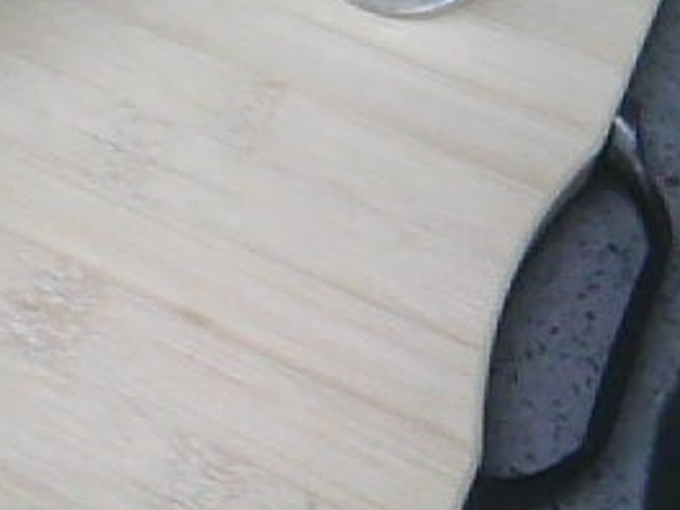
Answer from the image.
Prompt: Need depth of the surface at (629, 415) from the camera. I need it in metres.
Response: The surface at (629, 415) sits about 0.262 m away.

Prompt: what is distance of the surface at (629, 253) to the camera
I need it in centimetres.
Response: Estimated at 28.0 cm.

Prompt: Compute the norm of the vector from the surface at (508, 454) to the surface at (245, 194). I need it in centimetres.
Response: approx 7.3 cm

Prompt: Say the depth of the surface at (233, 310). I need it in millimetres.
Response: Depth: 245 mm.

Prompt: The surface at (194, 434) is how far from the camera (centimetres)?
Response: About 23.2 cm.

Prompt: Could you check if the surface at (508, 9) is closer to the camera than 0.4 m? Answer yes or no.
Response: yes

